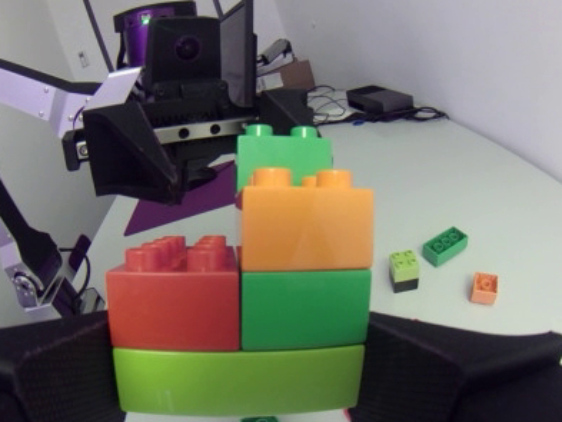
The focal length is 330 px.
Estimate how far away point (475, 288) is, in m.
0.297
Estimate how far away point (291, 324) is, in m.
0.080
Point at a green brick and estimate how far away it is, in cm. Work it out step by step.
Location: (291, 149)
Edge pixels: (234, 160), (331, 147)
Size in pixels = √((331 - 234)² + (160 - 147)²) = 98 px
Physical size ≈ 3.5 cm
Distance = focal length × physical size / size in pixels = 330 × 3.5 / 98 = 11.8 cm
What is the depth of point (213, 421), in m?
0.293
